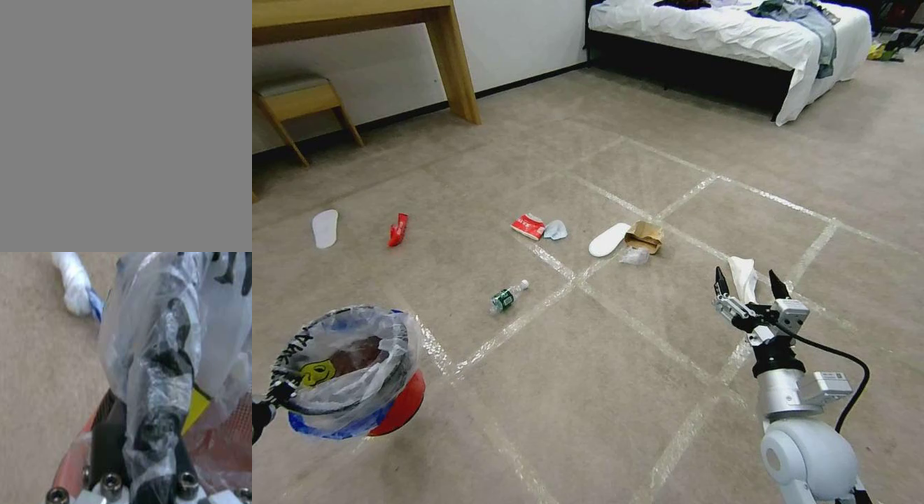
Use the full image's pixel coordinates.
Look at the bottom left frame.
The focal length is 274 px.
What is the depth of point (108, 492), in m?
0.096
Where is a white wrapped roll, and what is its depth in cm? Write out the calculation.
Position in the image: (74, 274)
Opposite edges: (60, 276), (84, 269)
Size in pixels = sqrt((84 - 60)^2 + (276 - 269)^2) = 25 px
True size ≈ 4.8 cm
Distance = focal length * true size / size in pixels = 274 * 4.8 / 25 = 52.6 cm
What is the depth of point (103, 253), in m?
0.630
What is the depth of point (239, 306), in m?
0.110
